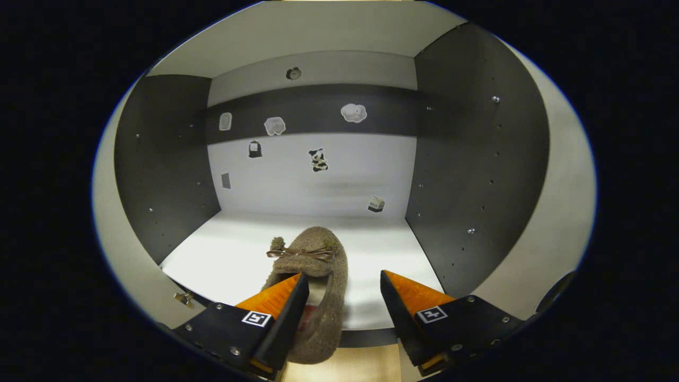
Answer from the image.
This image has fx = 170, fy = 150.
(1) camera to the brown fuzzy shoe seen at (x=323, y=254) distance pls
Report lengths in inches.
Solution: 6.5 inches
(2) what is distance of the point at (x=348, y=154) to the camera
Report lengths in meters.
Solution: 0.340 meters
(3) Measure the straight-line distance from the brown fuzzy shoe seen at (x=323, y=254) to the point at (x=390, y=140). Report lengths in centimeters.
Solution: 28.1 centimeters
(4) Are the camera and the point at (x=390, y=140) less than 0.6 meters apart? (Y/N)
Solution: Y
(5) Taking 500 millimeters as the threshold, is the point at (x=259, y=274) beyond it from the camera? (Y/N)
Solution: N
